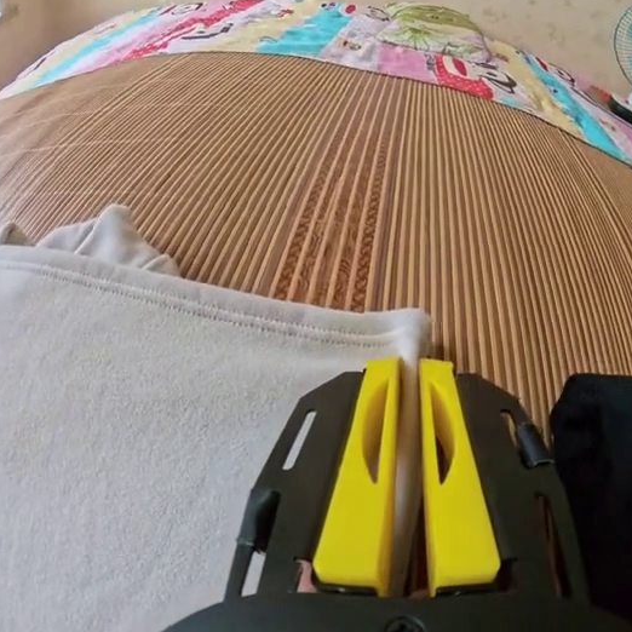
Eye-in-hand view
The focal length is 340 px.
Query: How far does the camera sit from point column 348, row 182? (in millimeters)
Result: Approximately 352mm.
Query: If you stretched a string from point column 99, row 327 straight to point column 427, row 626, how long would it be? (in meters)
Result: Approximately 0.228m.
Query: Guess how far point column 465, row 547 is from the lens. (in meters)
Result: Approximately 0.052m.
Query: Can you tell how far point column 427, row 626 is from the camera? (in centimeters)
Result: Approximately 3.6cm.
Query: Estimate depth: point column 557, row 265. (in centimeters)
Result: Approximately 30.3cm.
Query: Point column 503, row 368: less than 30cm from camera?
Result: Yes.
